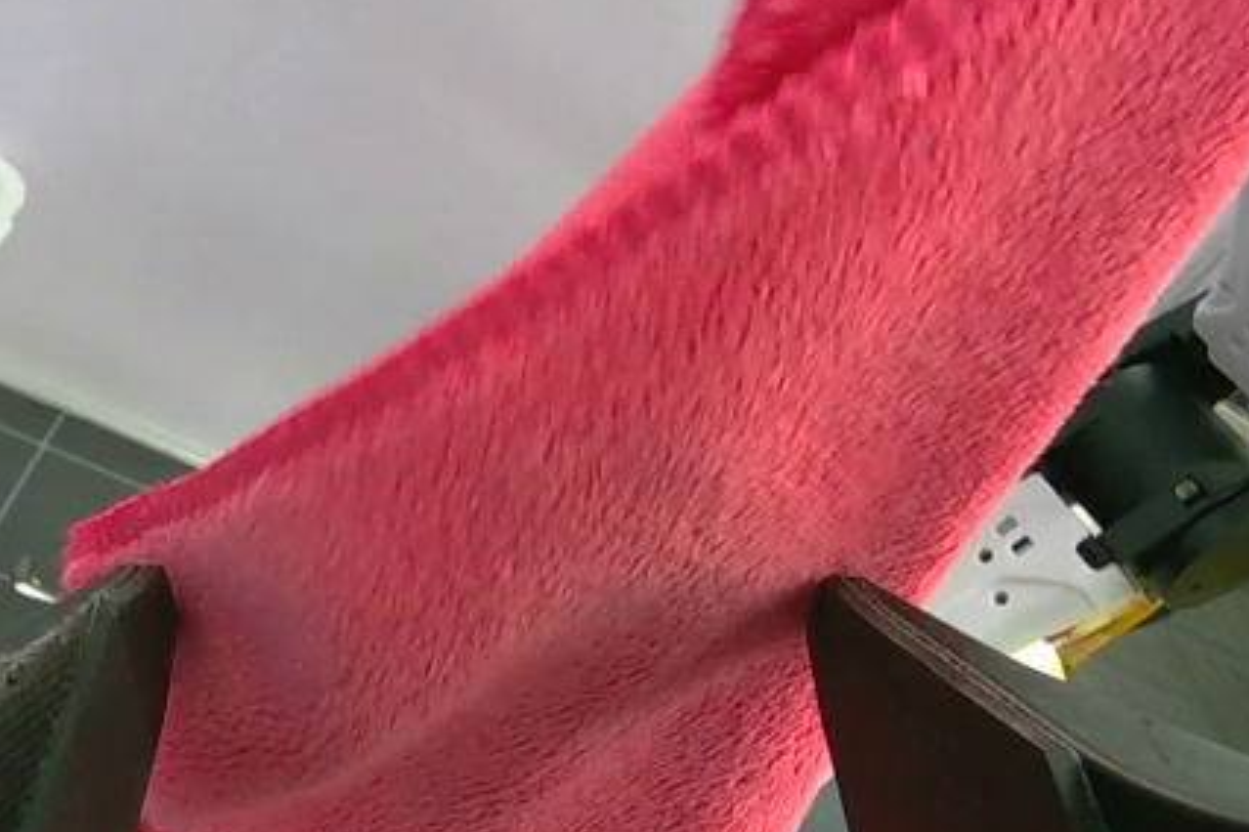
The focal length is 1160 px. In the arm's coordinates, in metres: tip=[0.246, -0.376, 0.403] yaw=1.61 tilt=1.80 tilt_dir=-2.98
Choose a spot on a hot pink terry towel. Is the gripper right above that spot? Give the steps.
Hot pink terry towel: at (491, 771)
Spot straight below the gripper: (489, 595)
Error right in the image ~ 0.008 m
Error up in the image ~ -0.013 m
Image right, in the arm's axes = (cos(yaw), sin(yaw)) = (cos(1.61), sin(1.61)) = (-0.039, 0.999)
Image up, in the arm's axes = (-sin(yaw), cos(yaw)) = (-0.999, -0.039)
Move = error right * image right + error up * image up = 0.008 * (-0.039, 0.999) + (-0.013) * (-0.999, -0.039) = (0.013, 0.008) m
New position = tip + move = (0.246, -0.376) + (0.013, 0.008) = (0.259, -0.368) m
Distance to move = sqrt(0.013**2 + 0.008**2) = 0.015 m
Lined up (within 0.02 m)? 0.015 < 0.02, so yes
